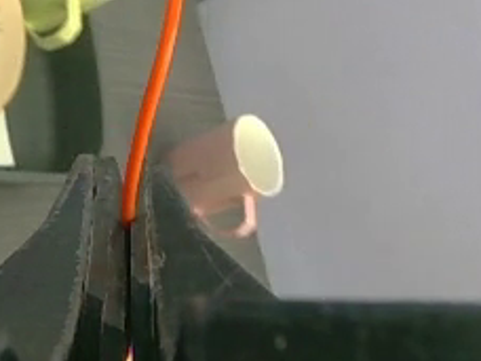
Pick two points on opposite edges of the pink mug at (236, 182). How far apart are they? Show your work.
True span ~ 10.0 cm
Edge pixels: (210, 131), (257, 224)
Apparent span = sqrt((257 - 210)**2 + (224 - 131)**2) = 104 px
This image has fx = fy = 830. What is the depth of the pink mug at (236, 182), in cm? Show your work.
Distance = focal length * true span / apparent span = 830 * 10.0 / 104 = 79.8 cm
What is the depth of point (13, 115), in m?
0.730
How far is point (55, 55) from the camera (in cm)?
78.6
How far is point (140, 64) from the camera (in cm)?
92.8
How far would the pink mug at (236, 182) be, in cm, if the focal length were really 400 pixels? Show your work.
Distance = focal length * true span / apparent span = 400 * 10.0 / 104 = 38.5 cm
